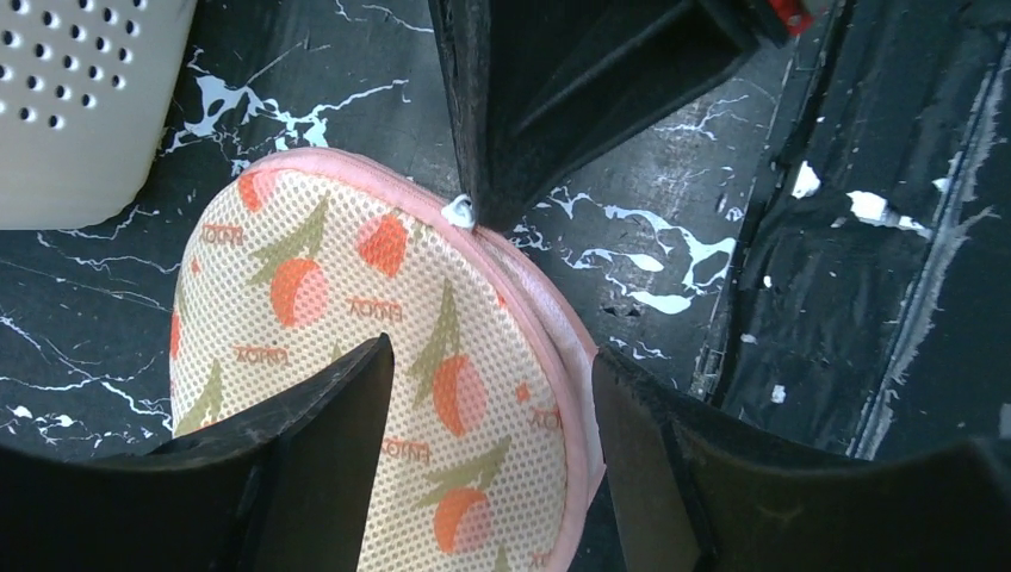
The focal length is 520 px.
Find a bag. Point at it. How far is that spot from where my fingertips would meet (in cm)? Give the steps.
Where the fingertips would meet: at (489, 356), depth ≈ 14.9 cm
Bag: at (335, 259), depth ≈ 16.9 cm
Forward = object depth - fingertip depth = 16.9 - 14.9 = 2.0 cm
Right of the fingertips ≈ -5.1 cm
Down from the fingertips ≈ -2.9 cm
Total distance = √(forward² + right² + down²) = √(2.0² + (-5.1)² + (-2.9)²) = 6.2 cm
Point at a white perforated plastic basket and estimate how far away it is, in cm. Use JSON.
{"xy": [90, 50], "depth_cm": 17.7}
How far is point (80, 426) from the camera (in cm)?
24.7
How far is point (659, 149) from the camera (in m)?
0.220
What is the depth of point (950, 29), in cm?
21.0
